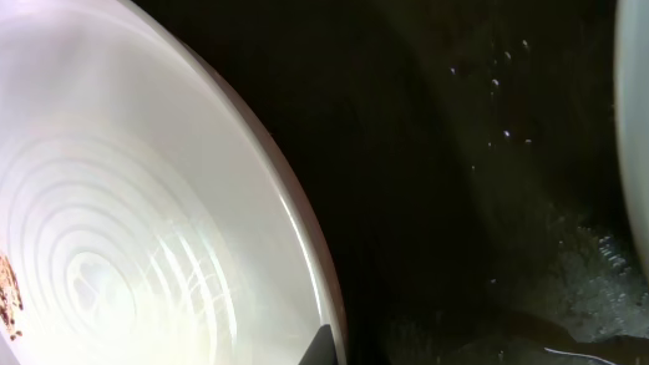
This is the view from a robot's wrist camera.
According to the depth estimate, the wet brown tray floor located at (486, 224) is 3.2 inches from the camera.
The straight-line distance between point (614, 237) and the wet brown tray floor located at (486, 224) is 0.9 inches.
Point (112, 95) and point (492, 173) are 3.9 inches apart.
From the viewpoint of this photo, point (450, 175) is 3.3 inches away.
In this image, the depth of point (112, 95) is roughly 4.5 inches.
